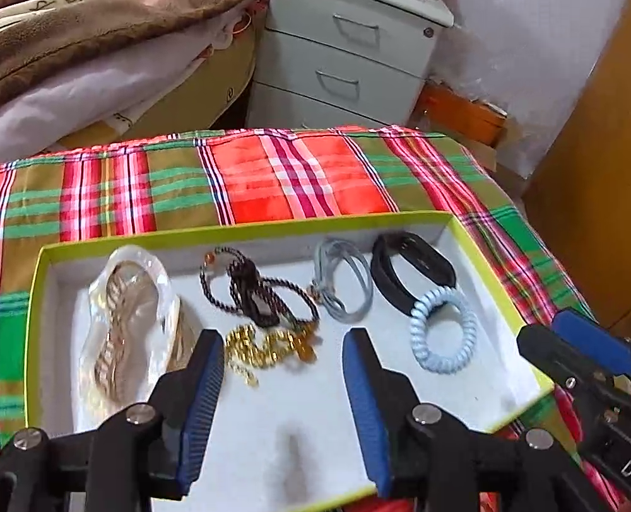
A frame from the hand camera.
<question>Estimate how far from the lens the grey nightstand seen at [351, 40] is.</question>
<answer>74.6 cm</answer>
<question>please estimate depth for the spot at [465, 136]</question>
<answer>107.5 cm</answer>
<question>Depth reading at the black wristband seen at [411, 270]?</question>
<answer>27.4 cm</answer>
<question>The spot at [179, 193] — depth?</question>
<answer>24.9 cm</answer>
<question>Camera-to-spot at [445, 345] range?</question>
<answer>24.1 cm</answer>
<question>Give the depth of the spot at [461, 82] relative to the camera.</question>
<answer>99.2 cm</answer>
